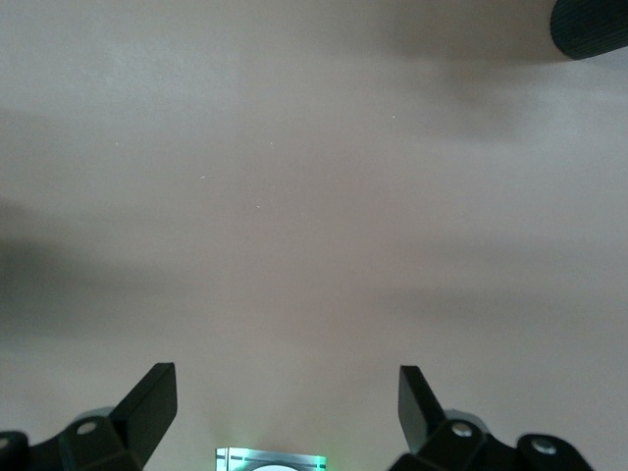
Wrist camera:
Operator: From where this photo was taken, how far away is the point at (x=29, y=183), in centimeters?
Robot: I'd estimate 56.0 centimeters.
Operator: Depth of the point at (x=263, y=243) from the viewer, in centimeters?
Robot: 57.5 centimeters.
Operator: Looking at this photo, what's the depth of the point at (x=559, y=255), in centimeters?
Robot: Its depth is about 56.8 centimeters.
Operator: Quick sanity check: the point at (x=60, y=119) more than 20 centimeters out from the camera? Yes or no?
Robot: Yes.
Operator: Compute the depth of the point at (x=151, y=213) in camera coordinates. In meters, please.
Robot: The depth is 0.567 meters.
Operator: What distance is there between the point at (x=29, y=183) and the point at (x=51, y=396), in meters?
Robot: Looks like 0.371 meters.
